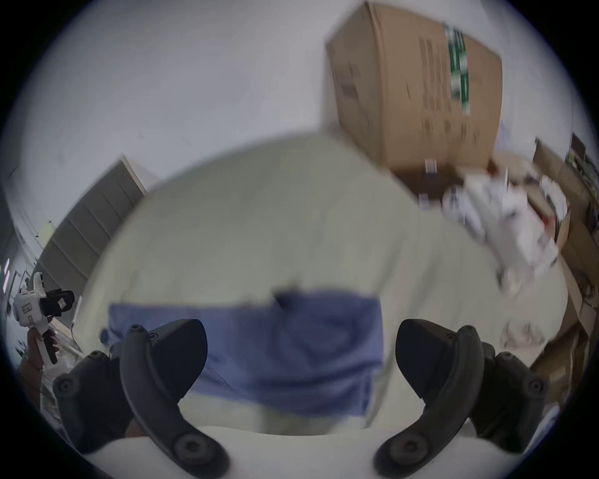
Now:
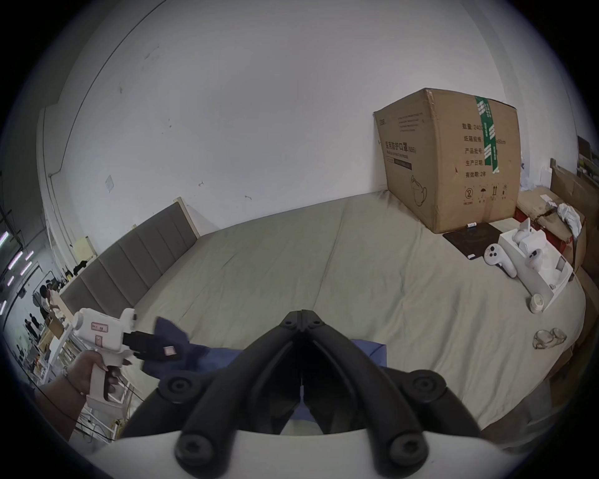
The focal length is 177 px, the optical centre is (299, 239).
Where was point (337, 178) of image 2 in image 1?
[280, 111]
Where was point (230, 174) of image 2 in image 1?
[167, 120]
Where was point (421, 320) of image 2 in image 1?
[335, 271]
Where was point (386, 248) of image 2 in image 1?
[313, 181]
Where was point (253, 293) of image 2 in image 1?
[169, 241]
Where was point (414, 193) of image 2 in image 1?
[360, 122]
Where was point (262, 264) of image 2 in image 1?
[184, 209]
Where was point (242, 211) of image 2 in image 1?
[182, 157]
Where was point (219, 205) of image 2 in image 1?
[160, 154]
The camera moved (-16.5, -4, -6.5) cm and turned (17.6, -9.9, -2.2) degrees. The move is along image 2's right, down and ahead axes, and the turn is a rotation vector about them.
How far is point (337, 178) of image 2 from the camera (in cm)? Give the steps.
Same point in image 1: (280, 111)
Lens distortion: too large to triangulate
Depth ~ 105.2 cm
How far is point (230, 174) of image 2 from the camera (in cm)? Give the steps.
Same point in image 1: (167, 120)
Lens distortion: too large to triangulate
Depth ~ 110.7 cm
